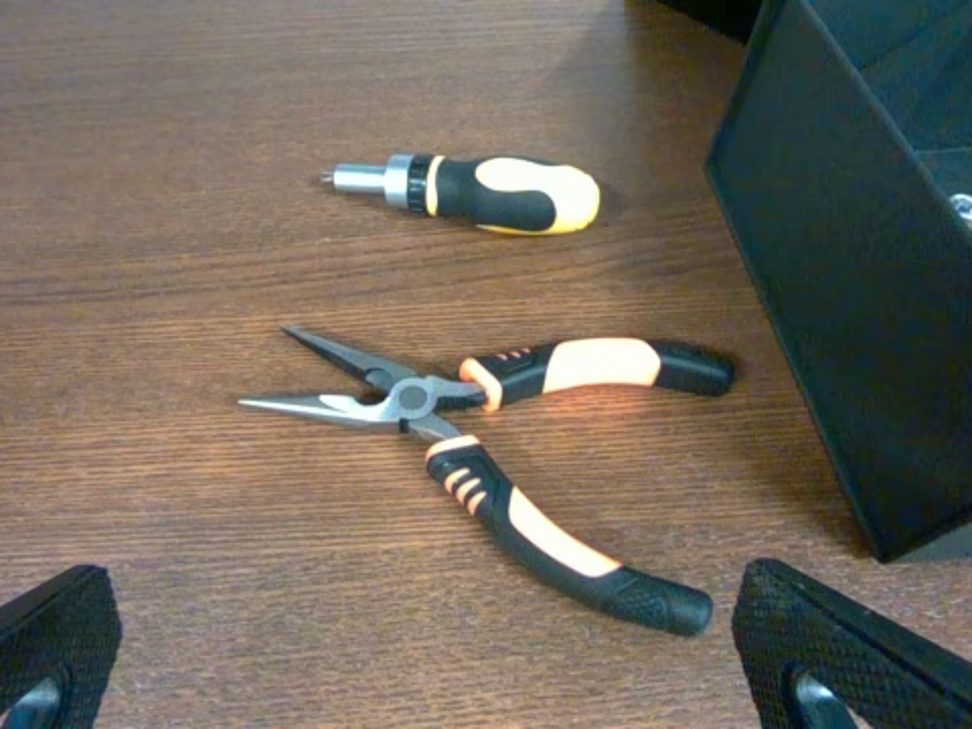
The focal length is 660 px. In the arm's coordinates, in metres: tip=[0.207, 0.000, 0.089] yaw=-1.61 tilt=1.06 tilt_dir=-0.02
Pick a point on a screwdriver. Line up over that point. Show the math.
Screwdriver: at (521, 195)
Where the gripper would land: (440, 699)
Offset right in the image: about 0.032 m
Offset up in the image: about 0.169 m
Image right, in the arm's axes = (cos(yaw), sin(yaw)) = (cos(-1.61), sin(-1.61)) = (-0.039, -0.999)
Image up, in the arm's axes = (-sin(yaw), cos(yaw)) = (0.999, -0.039)
Move = offset right * image right + offset up * image up = 0.032 * (-0.039, -0.999) + 0.169 * (0.999, -0.039) = (0.168, -0.039) m
New position = tip + move = (0.207, 0.000) + (0.168, -0.039) = (0.375, -0.039) m
Distance to move = sqrt(0.168^2 + (-0.039)^2) = 0.172 m
Lined up to begin with (within 0.02 m)? 0.172 >= 0.02, so no
